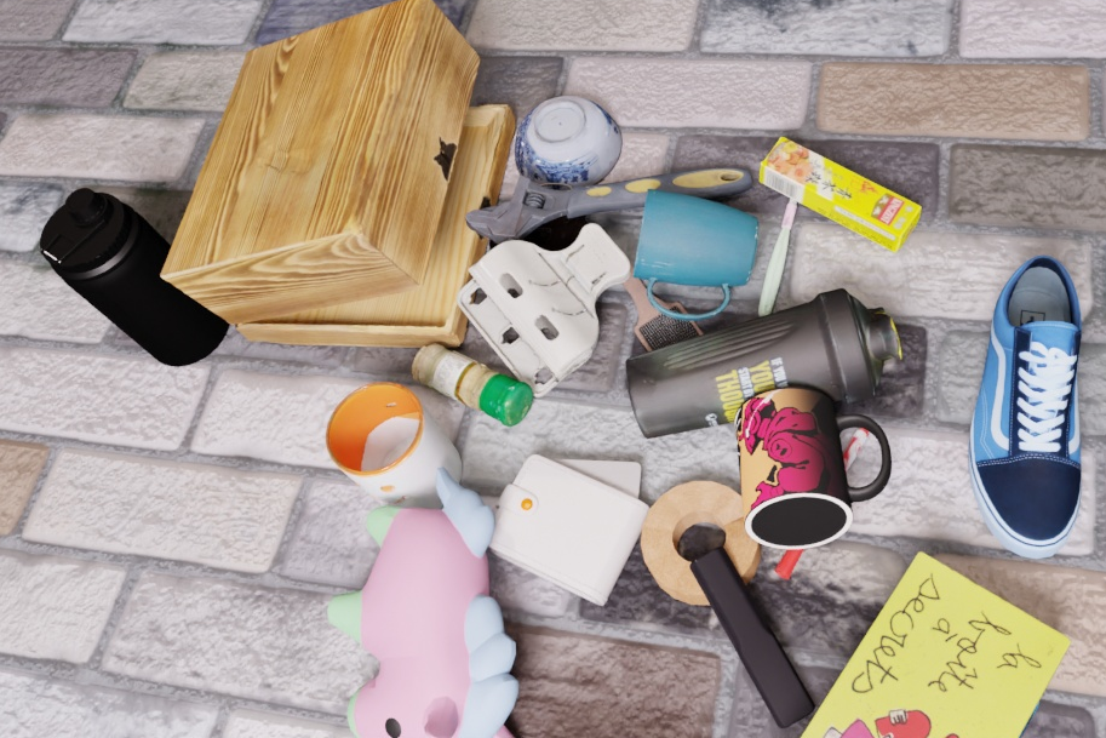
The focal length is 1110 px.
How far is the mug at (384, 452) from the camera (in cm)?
93.1
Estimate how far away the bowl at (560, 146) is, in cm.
111.5
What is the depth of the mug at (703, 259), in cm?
99.4
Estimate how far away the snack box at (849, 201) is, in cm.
101.9
